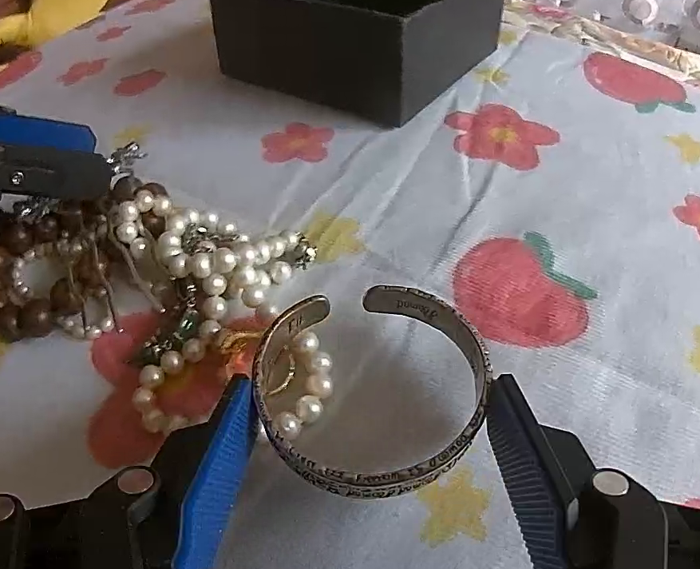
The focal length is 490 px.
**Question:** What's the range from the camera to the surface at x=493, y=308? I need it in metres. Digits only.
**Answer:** 0.154

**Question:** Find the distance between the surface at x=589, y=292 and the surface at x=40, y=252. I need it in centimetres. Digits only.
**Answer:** 21.3

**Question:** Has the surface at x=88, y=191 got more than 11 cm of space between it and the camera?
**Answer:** yes

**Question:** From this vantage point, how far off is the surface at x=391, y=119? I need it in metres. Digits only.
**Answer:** 0.220

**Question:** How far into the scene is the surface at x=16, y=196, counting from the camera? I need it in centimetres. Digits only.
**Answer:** 20.5

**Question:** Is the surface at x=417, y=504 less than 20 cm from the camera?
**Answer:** yes

